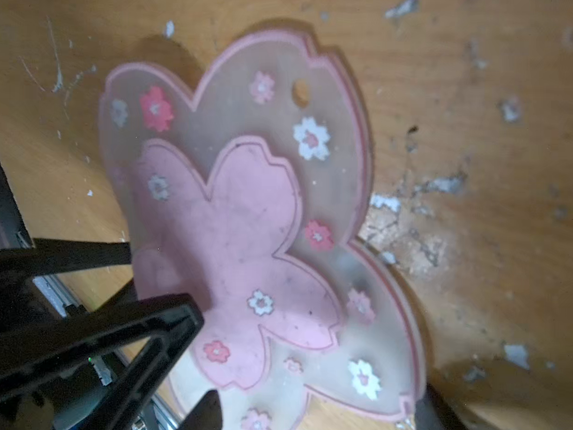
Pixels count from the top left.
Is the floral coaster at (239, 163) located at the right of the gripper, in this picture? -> no
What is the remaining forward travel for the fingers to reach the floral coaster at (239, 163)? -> about 4.2 centimeters
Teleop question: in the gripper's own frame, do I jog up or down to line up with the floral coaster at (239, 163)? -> up
